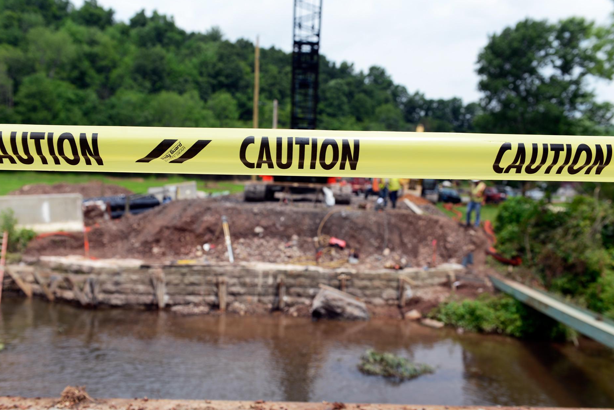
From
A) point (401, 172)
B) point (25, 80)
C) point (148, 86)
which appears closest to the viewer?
point (401, 172)

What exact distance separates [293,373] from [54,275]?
9.54 m

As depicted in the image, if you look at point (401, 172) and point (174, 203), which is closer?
point (401, 172)

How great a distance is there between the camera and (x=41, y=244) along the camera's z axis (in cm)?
1637

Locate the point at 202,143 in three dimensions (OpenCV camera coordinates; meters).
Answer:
(-0.80, -0.47, 3.29)

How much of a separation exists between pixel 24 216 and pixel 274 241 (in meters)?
10.3

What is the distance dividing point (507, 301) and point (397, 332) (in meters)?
3.48

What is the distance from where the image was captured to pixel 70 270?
48.1 ft

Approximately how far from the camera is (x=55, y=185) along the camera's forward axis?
2705cm

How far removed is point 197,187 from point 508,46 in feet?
103

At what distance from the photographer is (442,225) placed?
17.1 meters

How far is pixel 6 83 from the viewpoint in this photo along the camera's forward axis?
5668cm

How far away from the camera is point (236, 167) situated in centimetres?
336

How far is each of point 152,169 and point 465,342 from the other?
1147 cm

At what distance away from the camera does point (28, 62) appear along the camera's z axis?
211 feet

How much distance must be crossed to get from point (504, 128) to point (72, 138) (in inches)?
1737

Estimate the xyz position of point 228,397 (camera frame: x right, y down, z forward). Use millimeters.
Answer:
(-1592, 3887, 8684)

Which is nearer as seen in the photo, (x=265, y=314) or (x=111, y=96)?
(x=265, y=314)

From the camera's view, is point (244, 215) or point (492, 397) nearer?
point (492, 397)

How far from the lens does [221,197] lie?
69.8ft

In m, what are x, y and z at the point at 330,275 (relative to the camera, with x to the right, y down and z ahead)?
(0.76, 2.31, 14.21)

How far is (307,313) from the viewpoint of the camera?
546 inches

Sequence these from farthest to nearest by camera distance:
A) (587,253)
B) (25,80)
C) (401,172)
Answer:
(25,80), (587,253), (401,172)
